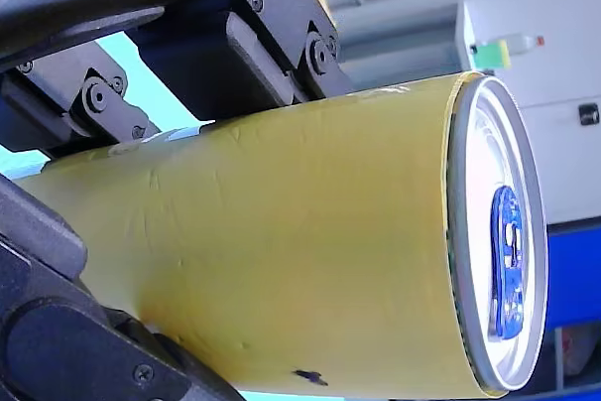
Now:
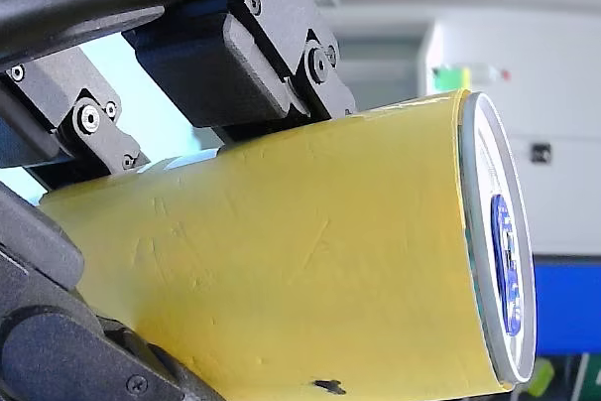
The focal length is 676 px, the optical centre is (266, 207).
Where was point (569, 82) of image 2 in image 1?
out of view
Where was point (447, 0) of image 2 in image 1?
out of view
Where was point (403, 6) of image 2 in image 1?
out of view
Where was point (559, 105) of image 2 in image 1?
[596, 63]
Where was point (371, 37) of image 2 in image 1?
[404, 27]
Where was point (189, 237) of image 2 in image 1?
moved
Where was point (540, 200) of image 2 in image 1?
[595, 161]
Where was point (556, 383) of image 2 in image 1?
out of view
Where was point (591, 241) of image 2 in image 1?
out of view
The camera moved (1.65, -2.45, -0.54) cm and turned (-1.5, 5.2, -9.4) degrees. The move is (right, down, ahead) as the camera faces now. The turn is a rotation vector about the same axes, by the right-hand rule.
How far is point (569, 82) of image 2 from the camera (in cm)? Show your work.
In image 1: out of view, so can't triangulate
Depth: about 227.0 cm
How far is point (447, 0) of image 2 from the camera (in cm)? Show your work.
In image 1: out of view, so can't triangulate
Depth: about 232.0 cm
